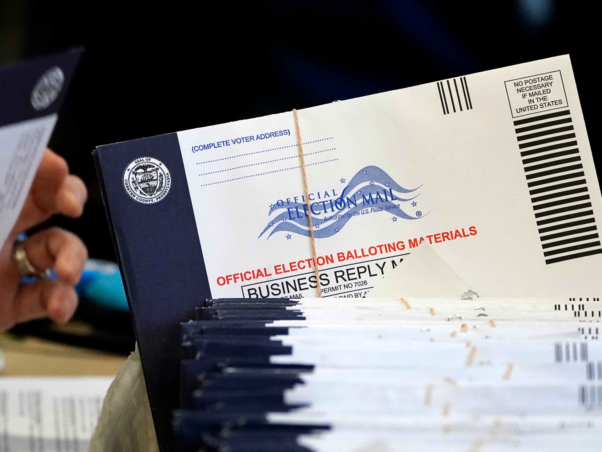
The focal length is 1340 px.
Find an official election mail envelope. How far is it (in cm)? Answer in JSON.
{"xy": [358, 200], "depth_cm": 64.2}
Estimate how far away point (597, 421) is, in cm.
52.5
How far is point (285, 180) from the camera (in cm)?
64.0
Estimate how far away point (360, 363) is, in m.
0.544
